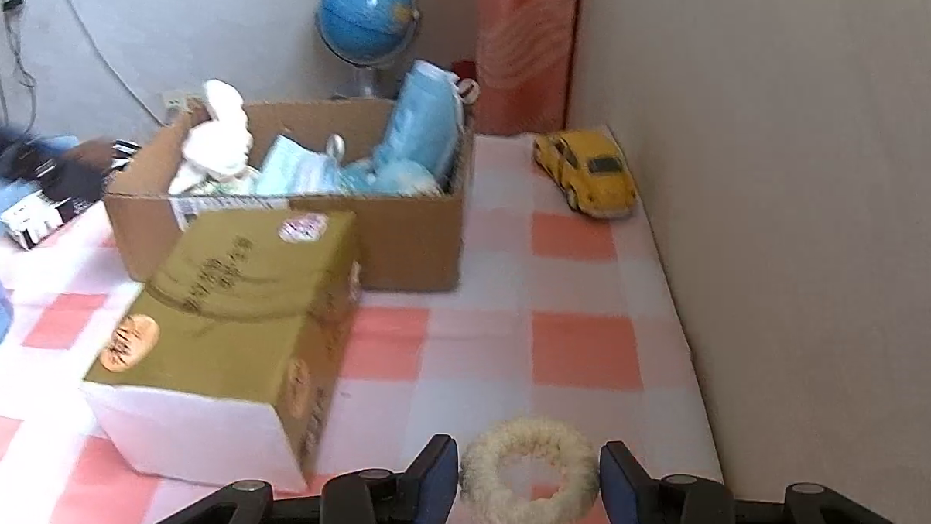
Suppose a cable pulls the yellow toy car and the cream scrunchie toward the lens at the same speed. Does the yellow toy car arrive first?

no

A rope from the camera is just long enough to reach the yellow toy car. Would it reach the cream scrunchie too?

yes

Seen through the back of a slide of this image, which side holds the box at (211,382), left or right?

right

